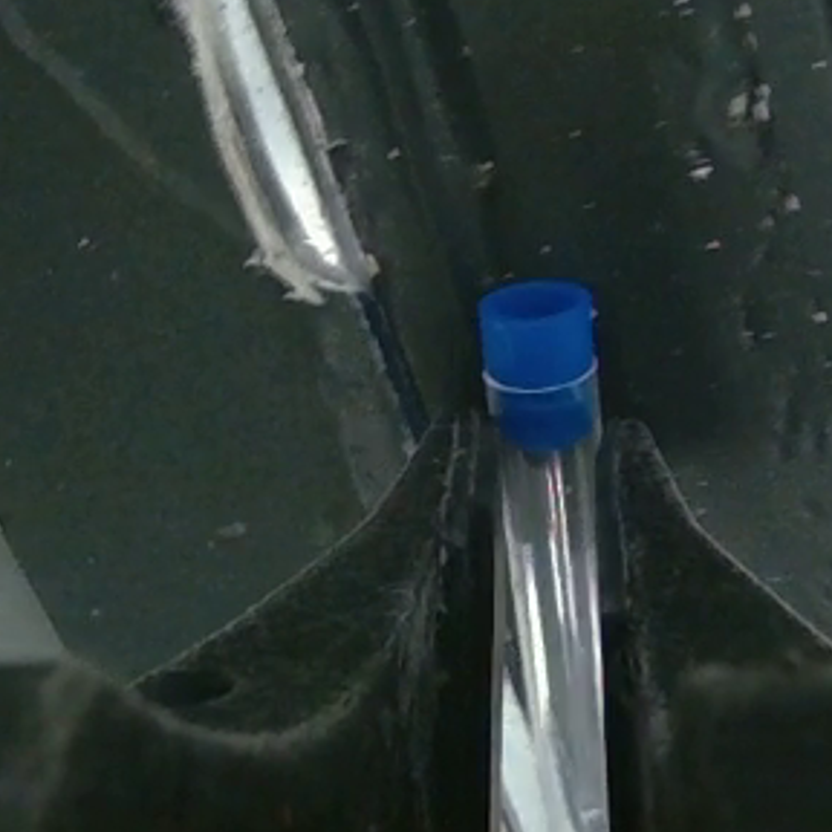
In the real world, how wide is the blue cap at pixel (535, 313) (centimetres)?
1.3 centimetres
How long is the blue cap at pixel (535, 313) in actual size?
(A) 1.9 centimetres
(B) 3.3 centimetres
(A) 1.9 centimetres
How far from the camera would you say the blue cap at pixel (535, 313) is?
(A) 8.7 centimetres
(B) 14.0 centimetres
(C) 5.4 centimetres
(B) 14.0 centimetres
